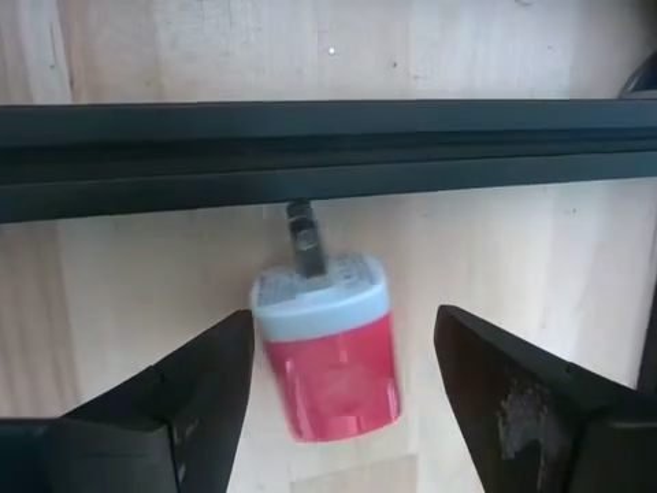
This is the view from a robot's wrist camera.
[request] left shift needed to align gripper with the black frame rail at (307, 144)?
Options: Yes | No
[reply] Yes
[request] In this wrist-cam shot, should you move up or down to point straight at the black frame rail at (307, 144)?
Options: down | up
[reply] up
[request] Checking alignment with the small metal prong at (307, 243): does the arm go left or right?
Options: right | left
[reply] left
